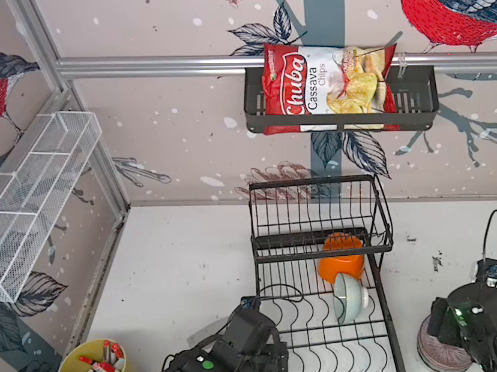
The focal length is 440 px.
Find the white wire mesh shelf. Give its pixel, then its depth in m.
(47, 166), 0.874 m
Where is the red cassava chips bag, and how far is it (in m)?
(296, 79), 0.887 m
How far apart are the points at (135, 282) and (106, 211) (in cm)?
27.7
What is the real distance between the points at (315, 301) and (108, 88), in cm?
68.2
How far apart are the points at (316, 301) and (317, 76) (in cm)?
48.8
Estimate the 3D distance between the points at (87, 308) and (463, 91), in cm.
105.1
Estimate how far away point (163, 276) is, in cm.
107.5
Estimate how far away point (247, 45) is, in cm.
94.6
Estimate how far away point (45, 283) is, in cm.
93.7
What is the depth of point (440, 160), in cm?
118.6
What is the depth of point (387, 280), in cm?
107.5
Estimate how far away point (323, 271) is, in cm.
102.0
